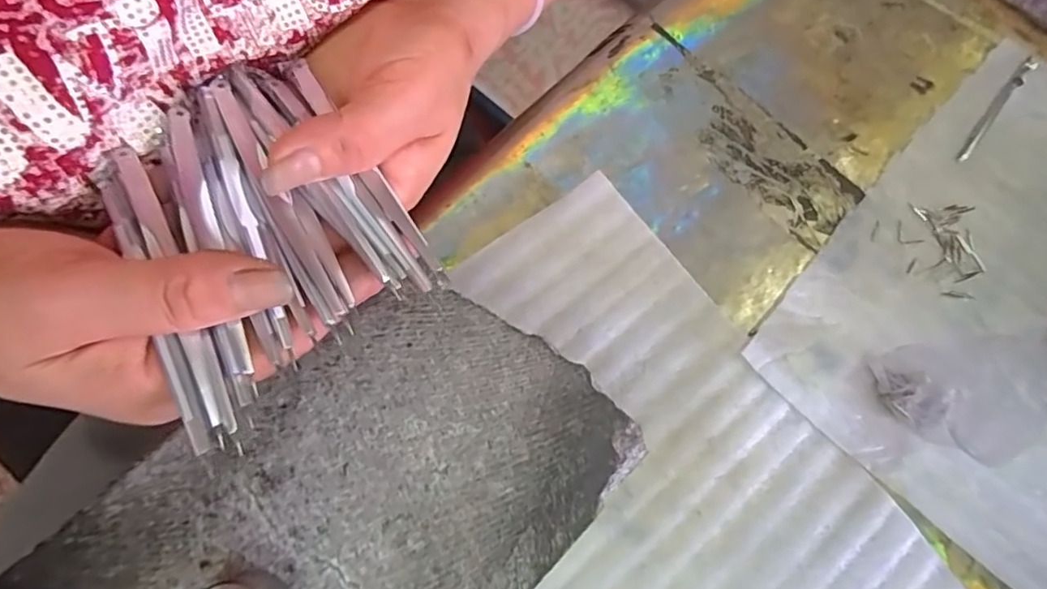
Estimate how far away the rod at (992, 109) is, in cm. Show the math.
Edges: (1034, 57), (956, 160)
True span ≈ 8.6 cm
Span in the image = √((1034 − 956)² + (160 − 57)²) = 129 px
Focal length ≈ 560 px
Depth = focal length × true span / span in the image = 560 × 8.6 / 129 = 37.3 cm
